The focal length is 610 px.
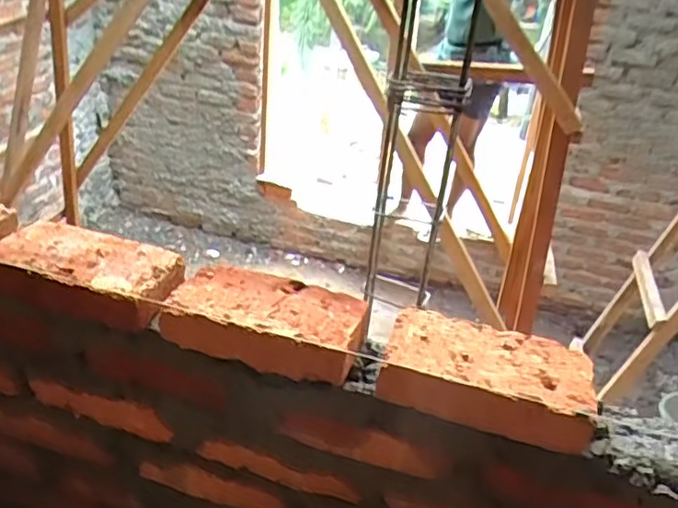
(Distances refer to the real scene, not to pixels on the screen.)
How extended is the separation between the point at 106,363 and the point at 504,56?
189.7cm

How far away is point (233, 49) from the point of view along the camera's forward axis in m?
2.727

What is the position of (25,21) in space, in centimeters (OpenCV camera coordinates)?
(-119.3, -88.3, 233.3)

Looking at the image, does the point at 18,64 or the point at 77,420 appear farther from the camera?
the point at 18,64

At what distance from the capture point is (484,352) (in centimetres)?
59.4

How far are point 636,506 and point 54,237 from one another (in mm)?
662

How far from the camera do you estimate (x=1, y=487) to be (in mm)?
887

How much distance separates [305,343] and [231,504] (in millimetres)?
288

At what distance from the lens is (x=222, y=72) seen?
281.1 cm

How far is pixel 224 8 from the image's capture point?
256.2cm

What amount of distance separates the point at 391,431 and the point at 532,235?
2.310 meters

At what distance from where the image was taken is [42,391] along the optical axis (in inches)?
28.95

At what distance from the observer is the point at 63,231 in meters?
0.708

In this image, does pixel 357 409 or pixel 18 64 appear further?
pixel 18 64

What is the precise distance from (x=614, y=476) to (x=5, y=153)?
93.50 inches

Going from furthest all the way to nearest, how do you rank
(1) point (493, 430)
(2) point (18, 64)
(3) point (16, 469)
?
(2) point (18, 64) → (3) point (16, 469) → (1) point (493, 430)

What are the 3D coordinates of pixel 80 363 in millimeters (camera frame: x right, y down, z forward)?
(-293, 124, 696)

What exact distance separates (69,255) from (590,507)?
0.590m

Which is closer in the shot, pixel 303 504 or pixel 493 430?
pixel 493 430

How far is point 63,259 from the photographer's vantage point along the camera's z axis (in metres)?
0.658

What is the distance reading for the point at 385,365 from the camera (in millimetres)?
565

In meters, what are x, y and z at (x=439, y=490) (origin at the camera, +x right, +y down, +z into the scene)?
(0.103, 0.242, 0.630)

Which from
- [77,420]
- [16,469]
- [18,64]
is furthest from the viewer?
[18,64]
